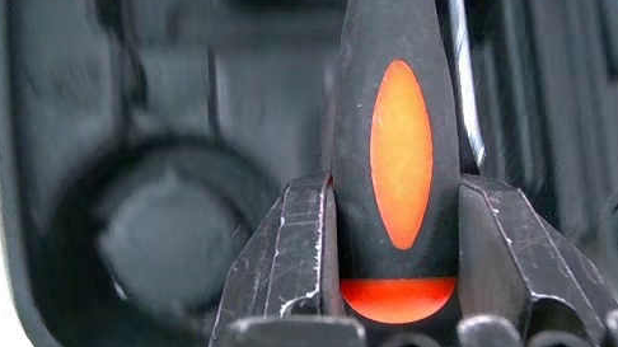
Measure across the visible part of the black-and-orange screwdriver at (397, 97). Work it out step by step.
Real span ≈ 2.1 cm
Endpoints: (337, 97), (453, 97)
Apparent span = 453 - 337 = 116 px
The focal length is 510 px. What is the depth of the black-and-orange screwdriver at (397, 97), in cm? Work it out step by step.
Distance from the camera = focal length · real span / apparent span = 510 · 2.1 / 116 = 9.2 cm
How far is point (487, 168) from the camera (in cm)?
14.2
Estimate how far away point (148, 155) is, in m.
0.123
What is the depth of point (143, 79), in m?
0.126
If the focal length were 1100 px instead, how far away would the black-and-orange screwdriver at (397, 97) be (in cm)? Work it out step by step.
Distance from the camera = focal length · real span / apparent span = 1100 · 2.1 / 116 = 19.9 cm
